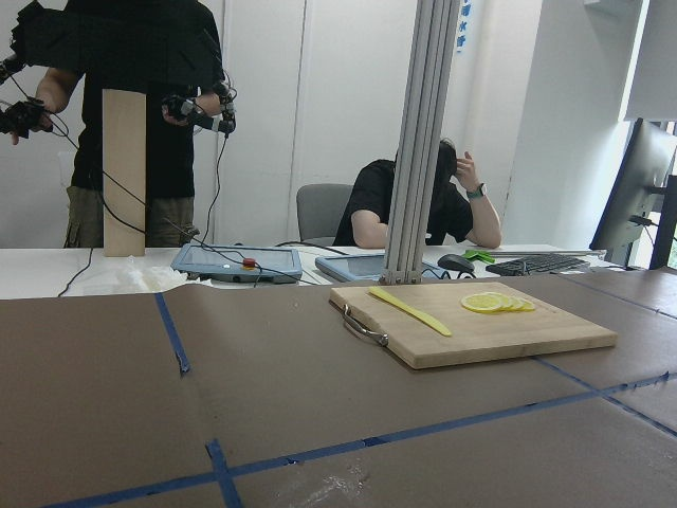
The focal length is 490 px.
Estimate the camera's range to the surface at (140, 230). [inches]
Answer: The surface at (140, 230) has a depth from the camera of 48.6 in.
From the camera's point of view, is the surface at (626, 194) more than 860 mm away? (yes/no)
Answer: Yes
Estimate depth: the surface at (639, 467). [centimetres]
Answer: From the lens, the surface at (639, 467) is about 40.2 cm away.
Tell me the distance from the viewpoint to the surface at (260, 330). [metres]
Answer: The surface at (260, 330) lies at roughly 0.602 m from the camera.
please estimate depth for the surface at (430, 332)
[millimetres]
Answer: The camera sees the surface at (430, 332) at a depth of 599 mm.
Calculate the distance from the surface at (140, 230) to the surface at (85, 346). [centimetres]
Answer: The distance of the surface at (140, 230) from the surface at (85, 346) is about 77.4 cm.
